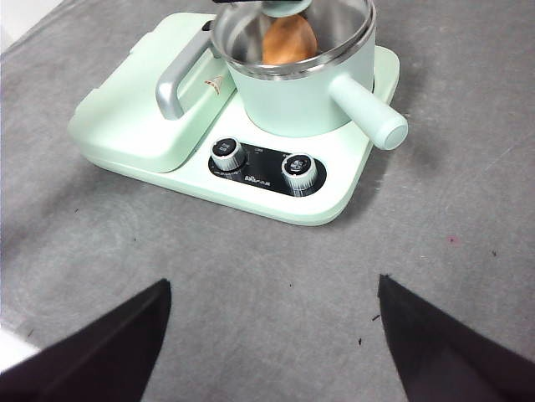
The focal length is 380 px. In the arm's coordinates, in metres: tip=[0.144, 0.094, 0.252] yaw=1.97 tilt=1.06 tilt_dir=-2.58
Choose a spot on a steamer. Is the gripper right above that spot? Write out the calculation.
Steamer: at (301, 95)
Spot straight below the gripper: below the image
Error right in the image ≈ -0.005 m
Error up in the image ≈ 0.246 m
Image right, in the arm's axes = (cos(yaw), sin(yaw)) = (cos(1.97), sin(1.97)) = (-0.389, 0.921)
Image up, in the arm's axes = (-sin(yaw), cos(yaw)) = (-0.921, -0.389)
Move = error right × image right + error up × image up = -0.005 × (-0.389, 0.921) + 0.246 × (-0.921, -0.389) = (-0.225, -0.100) m
New position = tip + move = (0.144, 0.094) + (-0.225, -0.100) = (-0.081, -0.006) m
Distance to move = √((-0.225)² + (-0.100)²) = 0.246 m
Lined up (within 0.02 m)? 0.246 ≥ 0.02, so no
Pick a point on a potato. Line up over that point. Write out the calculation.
Potato: at (288, 38)
Spot straight below the gripper: below the image
Error right in the image ≈ -0.009 m
Error up in the image ≈ 0.303 m
Image right, in the arm's axes = (cos(yaw), sin(yaw)) = (cos(1.97), sin(1.97)) = (-0.389, 0.921)
Image up, in the arm's axes = (-sin(yaw), cos(yaw)) = (-0.921, -0.389)
Move = error right × image right + error up × image up = -0.009 × (-0.389, 0.921) + 0.303 × (-0.921, -0.389) = (-0.276, -0.126) m
New position = tip + move = (0.144, 0.094) + (-0.276, -0.126) = (-0.132, -0.032) m
Distance to move = √((-0.276)² + (-0.126)²) = 0.303 m
Lined up already (within 0.02 m)? 0.303 ≥ 0.02, so no
